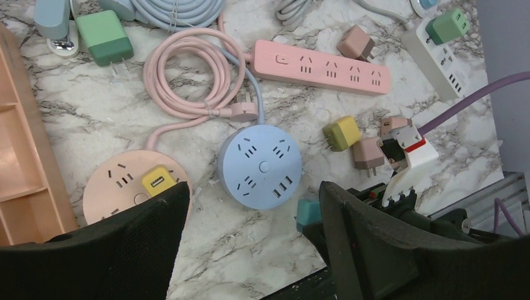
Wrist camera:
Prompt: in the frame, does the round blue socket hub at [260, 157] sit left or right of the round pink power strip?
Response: Right.

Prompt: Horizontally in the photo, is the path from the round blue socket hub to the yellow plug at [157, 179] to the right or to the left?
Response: Left.

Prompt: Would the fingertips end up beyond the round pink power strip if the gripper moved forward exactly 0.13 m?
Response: Yep.

